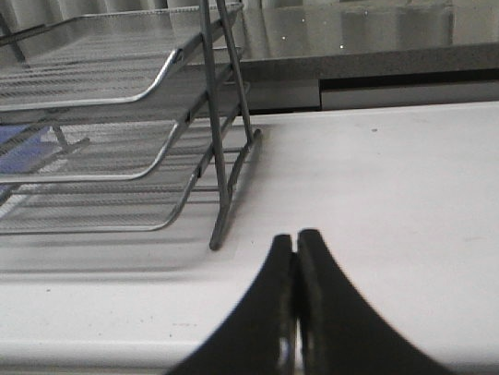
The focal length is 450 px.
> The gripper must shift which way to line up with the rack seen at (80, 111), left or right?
Left
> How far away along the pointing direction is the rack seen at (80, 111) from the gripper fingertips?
28 cm
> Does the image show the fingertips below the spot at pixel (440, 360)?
No
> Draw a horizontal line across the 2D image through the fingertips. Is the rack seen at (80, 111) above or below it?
Above
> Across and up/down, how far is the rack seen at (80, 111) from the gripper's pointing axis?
Left: 19 cm and down: 4 cm
